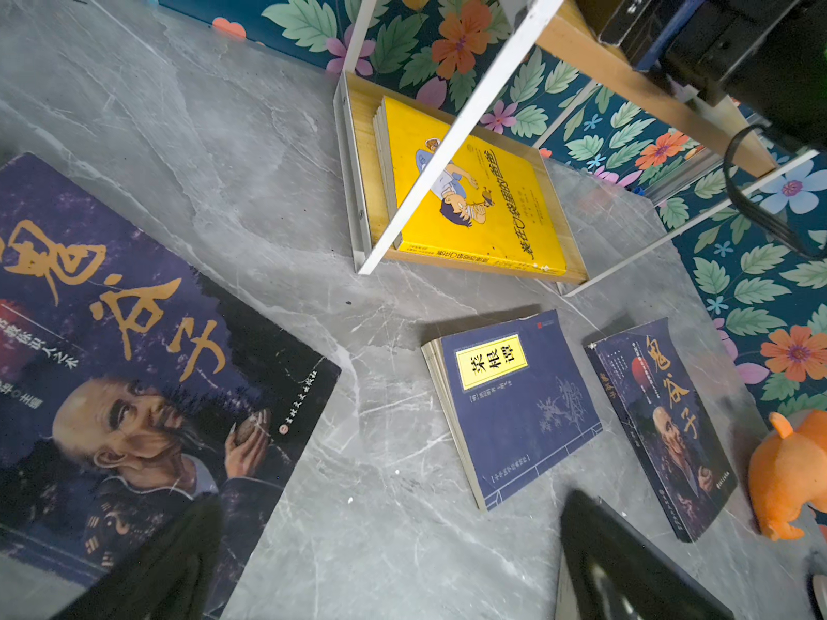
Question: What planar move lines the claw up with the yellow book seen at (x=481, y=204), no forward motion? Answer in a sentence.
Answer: The in-plane displacement between the gripper axis and the yellow book seen at (x=481, y=204) amounts to 9.3 cm right and 2.4 cm up.

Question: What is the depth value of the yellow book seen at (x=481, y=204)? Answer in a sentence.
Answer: As far as I can tell, the yellow book seen at (x=481, y=204) is 34.8 cm from the camera.

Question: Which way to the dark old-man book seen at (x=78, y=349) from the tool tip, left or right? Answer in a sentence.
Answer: To center on the dark old-man book seen at (x=78, y=349), the arm must translate left.

